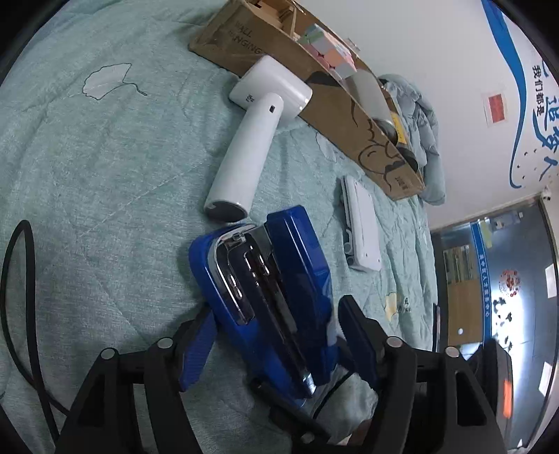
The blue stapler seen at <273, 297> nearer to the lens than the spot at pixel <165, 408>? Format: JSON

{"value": false}

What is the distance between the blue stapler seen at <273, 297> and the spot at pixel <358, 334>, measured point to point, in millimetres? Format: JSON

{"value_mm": 51}

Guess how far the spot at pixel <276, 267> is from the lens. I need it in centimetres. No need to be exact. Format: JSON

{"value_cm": 12}

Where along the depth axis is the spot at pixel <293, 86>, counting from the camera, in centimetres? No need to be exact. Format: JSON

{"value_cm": 17}

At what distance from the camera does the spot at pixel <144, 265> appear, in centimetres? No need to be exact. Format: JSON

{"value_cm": 11}

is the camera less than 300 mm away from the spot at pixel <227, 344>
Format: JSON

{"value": true}

